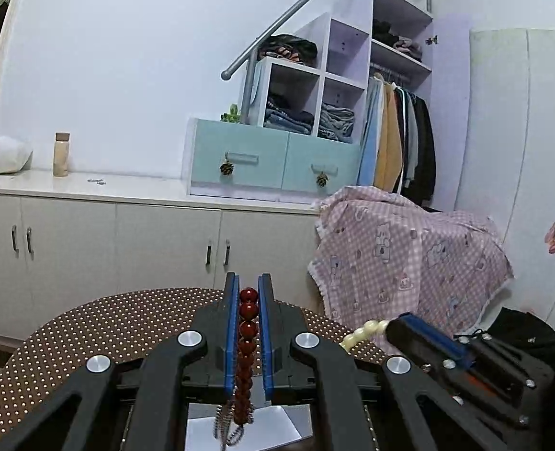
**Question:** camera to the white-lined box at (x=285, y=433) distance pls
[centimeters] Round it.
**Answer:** 27 cm

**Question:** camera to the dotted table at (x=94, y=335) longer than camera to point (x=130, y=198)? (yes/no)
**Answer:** no

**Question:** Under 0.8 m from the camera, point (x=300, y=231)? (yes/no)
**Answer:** no

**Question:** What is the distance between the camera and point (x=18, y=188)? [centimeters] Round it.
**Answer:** 74 cm

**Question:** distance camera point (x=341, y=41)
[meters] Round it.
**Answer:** 1.28 m

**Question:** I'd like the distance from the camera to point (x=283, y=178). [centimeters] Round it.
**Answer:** 120 cm

